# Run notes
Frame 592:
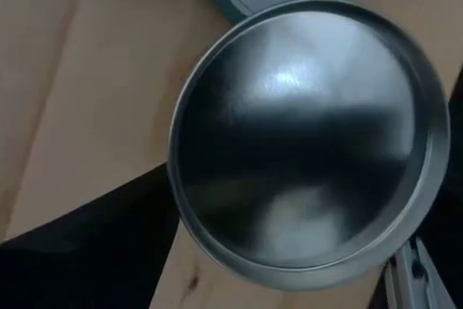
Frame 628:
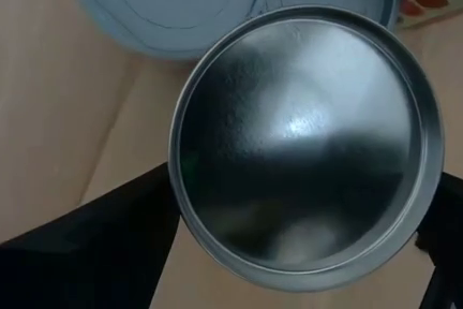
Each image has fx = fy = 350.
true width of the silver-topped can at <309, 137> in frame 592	65 millimetres.
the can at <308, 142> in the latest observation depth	84 millimetres.
